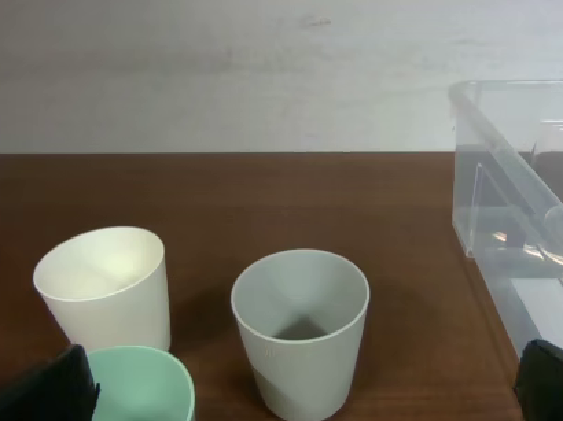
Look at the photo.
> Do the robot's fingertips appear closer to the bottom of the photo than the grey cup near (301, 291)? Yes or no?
yes
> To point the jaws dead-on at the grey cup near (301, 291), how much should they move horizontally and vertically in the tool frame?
left by 6 millimeters, down by 104 millimeters
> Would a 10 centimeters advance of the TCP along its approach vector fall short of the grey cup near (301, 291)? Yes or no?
yes
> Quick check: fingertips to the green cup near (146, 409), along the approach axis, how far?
approx. 92 millimeters
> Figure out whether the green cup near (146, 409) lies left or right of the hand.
left
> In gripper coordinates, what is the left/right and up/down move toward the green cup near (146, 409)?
left by 86 millimeters, down by 125 millimeters
